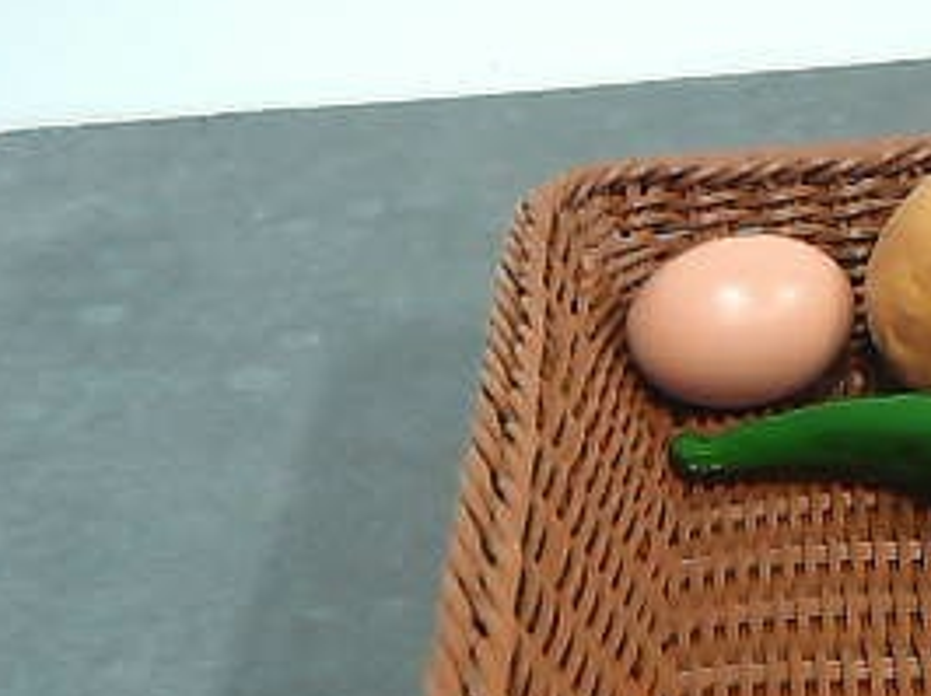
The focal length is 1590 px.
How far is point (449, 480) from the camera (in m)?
0.42
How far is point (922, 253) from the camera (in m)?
0.38
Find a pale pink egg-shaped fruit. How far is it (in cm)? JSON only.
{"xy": [736, 323], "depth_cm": 39.2}
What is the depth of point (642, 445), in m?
0.38
